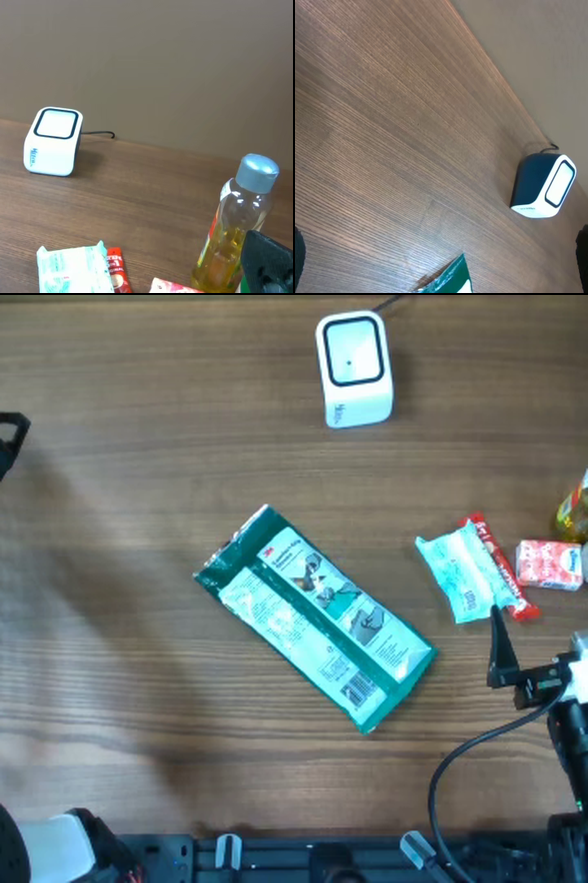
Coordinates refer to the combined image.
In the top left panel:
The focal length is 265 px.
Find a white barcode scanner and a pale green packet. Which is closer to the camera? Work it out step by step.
White barcode scanner: at (55, 142), depth ≈ 45.7 cm
Pale green packet: at (70, 267), depth ≈ 26.6 cm
Depths: 26.6 < 45.7
Closer: pale green packet
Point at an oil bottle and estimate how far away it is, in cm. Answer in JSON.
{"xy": [235, 228], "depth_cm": 24.0}
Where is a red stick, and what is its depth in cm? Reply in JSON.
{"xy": [117, 269], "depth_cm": 29.7}
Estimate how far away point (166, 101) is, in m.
0.59
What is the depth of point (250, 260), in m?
0.09
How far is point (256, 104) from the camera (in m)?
0.56
